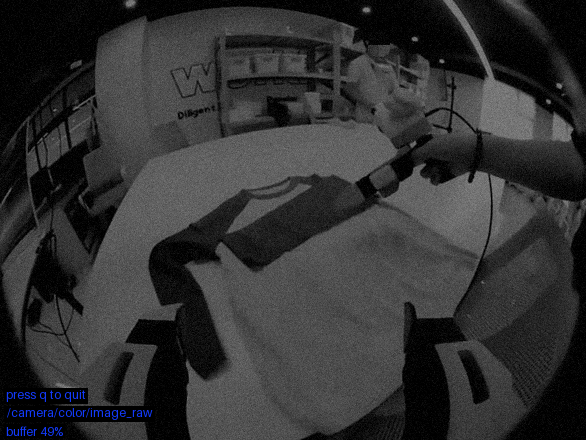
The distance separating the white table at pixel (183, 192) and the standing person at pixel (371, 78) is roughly 168.1 centimeters.
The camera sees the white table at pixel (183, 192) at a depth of 45.2 centimeters.
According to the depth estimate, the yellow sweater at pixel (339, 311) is 20.0 centimeters from the camera.
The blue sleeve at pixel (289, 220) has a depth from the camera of 33.2 centimeters.
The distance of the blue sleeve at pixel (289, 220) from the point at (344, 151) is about 46.9 centimeters.
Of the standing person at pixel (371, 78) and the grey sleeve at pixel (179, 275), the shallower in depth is the grey sleeve.
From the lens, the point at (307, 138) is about 84.2 centimeters away.
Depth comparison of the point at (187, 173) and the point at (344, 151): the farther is the point at (344, 151).
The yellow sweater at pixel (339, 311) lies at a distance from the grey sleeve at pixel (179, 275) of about 21.8 centimeters.
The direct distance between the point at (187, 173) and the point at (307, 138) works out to 54.5 centimeters.
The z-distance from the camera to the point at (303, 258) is 26.7 centimeters.
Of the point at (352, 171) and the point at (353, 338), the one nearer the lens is the point at (353, 338).
